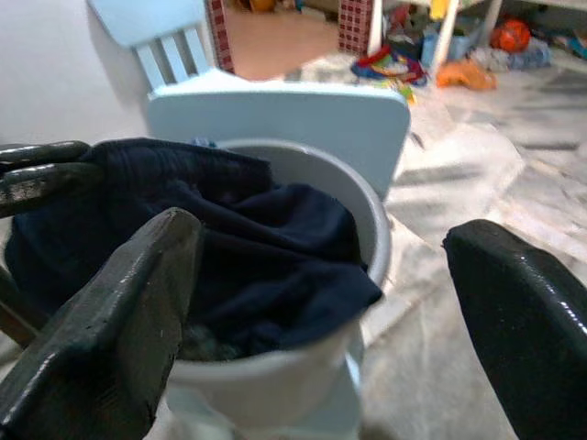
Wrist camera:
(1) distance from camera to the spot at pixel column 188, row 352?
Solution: ~34.9 centimeters
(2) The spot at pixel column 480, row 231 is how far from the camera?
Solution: ~9.0 centimeters
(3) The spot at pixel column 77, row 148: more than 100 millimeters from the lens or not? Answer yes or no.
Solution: yes
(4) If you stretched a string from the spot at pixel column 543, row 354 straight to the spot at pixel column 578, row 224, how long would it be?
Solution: ~133.4 centimeters
